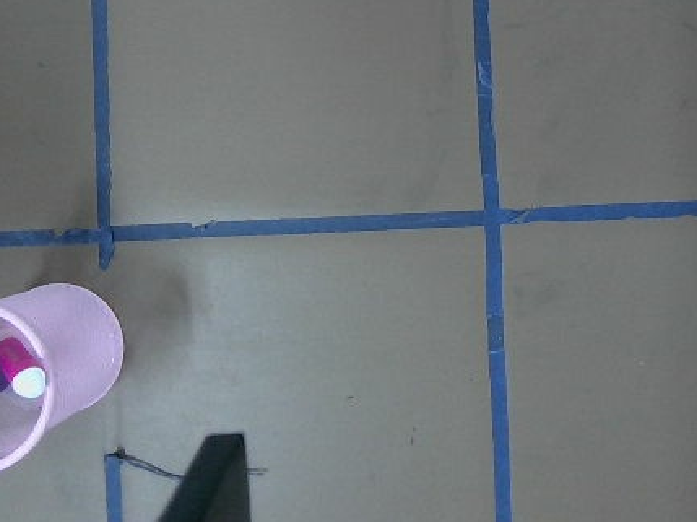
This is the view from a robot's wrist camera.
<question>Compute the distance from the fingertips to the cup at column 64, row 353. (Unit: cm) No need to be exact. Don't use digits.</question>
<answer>Thirty-one centimetres</answer>
